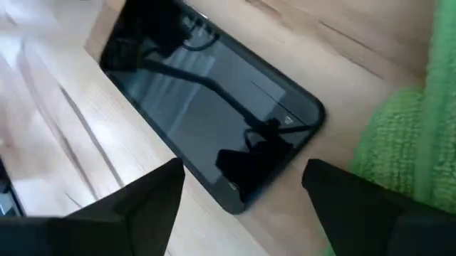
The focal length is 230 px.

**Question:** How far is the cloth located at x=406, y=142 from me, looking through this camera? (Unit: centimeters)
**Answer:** The cloth located at x=406, y=142 is at a depth of 8.4 centimetres.

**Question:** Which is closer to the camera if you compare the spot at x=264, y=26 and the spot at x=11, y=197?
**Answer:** Checking the spot at x=264, y=26 against the spot at x=11, y=197, the one with less depth is the spot at x=264, y=26.

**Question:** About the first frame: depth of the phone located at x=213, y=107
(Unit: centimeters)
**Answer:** Looking through the camera, the phone located at x=213, y=107 is about 13.1 centimetres away.

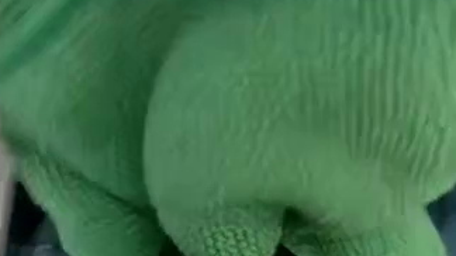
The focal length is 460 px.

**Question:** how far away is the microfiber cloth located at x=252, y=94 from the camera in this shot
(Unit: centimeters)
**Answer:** In this image, the depth of the microfiber cloth located at x=252, y=94 is roughly 7.7 centimetres.

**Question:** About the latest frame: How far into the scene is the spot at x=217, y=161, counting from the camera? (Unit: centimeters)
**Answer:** The distance between the lens and the spot at x=217, y=161 is 7.7 centimetres.

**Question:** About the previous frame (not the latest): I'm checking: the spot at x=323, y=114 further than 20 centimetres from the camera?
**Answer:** no

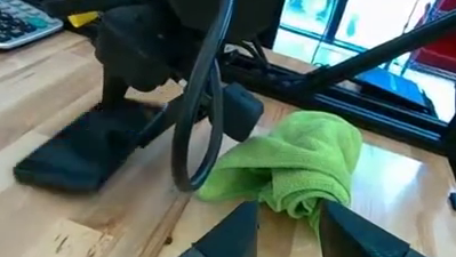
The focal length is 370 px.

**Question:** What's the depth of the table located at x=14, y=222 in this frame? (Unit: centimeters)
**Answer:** The table located at x=14, y=222 appears at a camera distance of 28.0 centimetres.

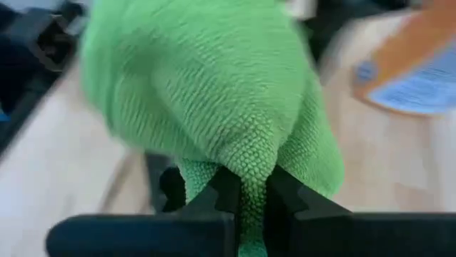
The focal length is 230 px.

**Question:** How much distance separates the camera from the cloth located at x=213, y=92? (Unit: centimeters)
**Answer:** The image puts the cloth located at x=213, y=92 at a depth of 8.0 centimetres.

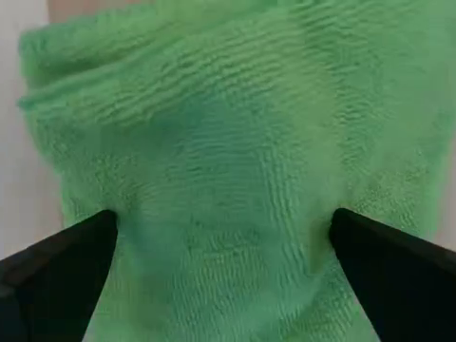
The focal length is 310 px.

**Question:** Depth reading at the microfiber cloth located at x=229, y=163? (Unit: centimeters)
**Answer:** As far as I can tell, the microfiber cloth located at x=229, y=163 is 10.7 centimetres from the camera.

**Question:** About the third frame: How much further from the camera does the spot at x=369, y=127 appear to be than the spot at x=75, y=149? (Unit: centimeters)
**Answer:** The front-to-back separation from the spot at x=75, y=149 back to the spot at x=369, y=127 is 18.7 centimetres.

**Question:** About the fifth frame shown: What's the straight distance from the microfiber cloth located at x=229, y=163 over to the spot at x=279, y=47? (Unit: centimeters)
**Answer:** Taking depth into account, the microfiber cloth located at x=229, y=163 and the spot at x=279, y=47 are 4.1 centimetres apart.

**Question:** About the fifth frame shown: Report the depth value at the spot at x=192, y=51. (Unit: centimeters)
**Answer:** Along the camera's viewing axis, the spot at x=192, y=51 is 9.5 centimetres out.

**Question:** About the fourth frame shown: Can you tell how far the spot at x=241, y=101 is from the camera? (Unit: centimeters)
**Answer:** Relative to the camera, the spot at x=241, y=101 sits at a depth of 7.9 centimetres.

